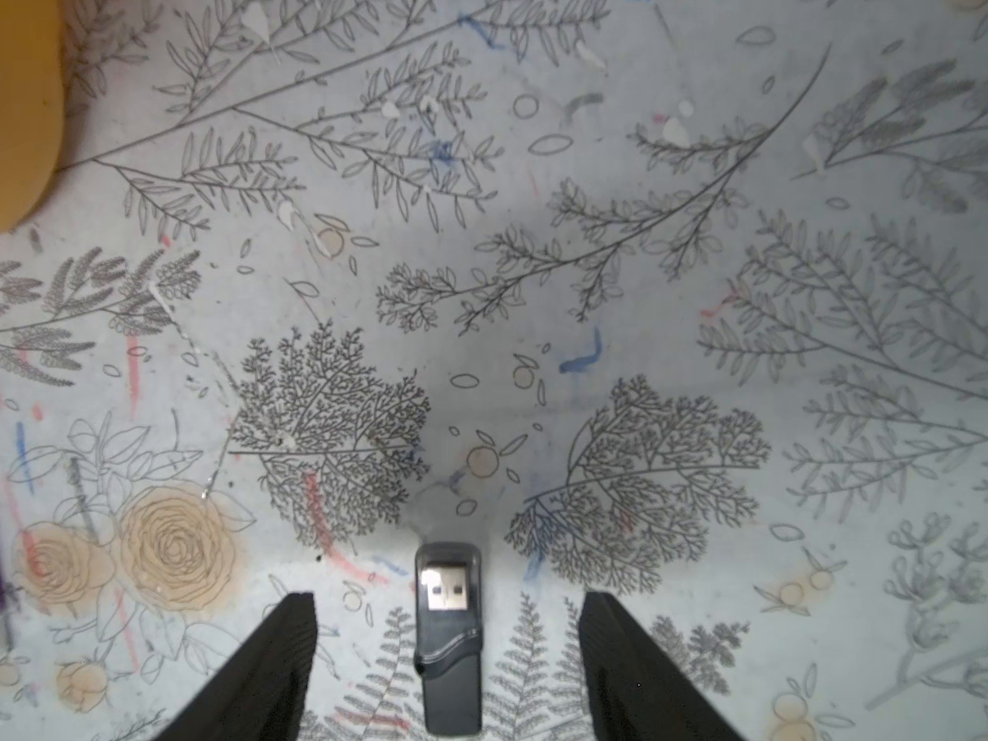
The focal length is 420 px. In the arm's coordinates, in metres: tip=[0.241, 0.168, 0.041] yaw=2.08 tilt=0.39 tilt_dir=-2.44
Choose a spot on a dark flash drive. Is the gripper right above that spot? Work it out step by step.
Dark flash drive: pixel (447, 561)
Spot straight below the gripper: (456, 558)
Error right in the image: about -0.002 m
Error up in the image: about -0.001 m
Image right, in the arm's axes = (cos(yaw), sin(yaw)) = (cos(2.08), sin(2.08)) = (-0.487, 0.873)
Image up, in the arm's axes = (-sin(yaw), cos(yaw)) = (-0.873, -0.487)
Move = error right * image right + error up * image up = -0.002 * (-0.487, 0.873) + (-0.001) * (-0.873, -0.487) = (0.002, -0.001) m
Goal = tip + move = (0.241, 0.168) + (0.002, -0.001) = (0.243, 0.167) m
Length of the move = sqrt(0.002^2 + (-0.001)^2) = 0.002 m
Lined up (within 0.02 m)? 0.002 < 0.02, so yes
